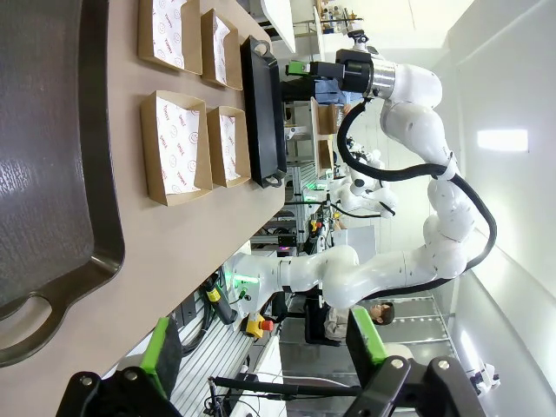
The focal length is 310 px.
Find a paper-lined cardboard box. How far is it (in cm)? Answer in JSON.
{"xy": [234, 147], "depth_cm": 65.4}
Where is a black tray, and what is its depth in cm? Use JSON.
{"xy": [265, 151], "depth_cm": 82.9}
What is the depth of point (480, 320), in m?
2.909
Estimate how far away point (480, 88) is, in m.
2.901
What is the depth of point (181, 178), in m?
0.456
